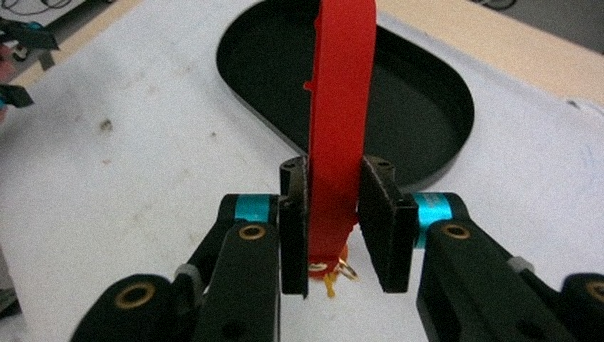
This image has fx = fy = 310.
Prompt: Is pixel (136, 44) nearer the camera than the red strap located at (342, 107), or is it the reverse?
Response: red strap located at (342, 107)

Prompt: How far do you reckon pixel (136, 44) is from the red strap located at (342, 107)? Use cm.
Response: 46.9

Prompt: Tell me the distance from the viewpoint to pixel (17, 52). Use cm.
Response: 160.8

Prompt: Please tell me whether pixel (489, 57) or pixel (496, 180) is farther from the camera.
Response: pixel (489, 57)

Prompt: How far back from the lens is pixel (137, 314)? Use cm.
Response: 4.9

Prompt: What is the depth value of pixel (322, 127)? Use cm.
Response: 8.9

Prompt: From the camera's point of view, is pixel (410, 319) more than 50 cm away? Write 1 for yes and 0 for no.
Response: 0

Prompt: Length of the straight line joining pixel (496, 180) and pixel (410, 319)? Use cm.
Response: 13.7

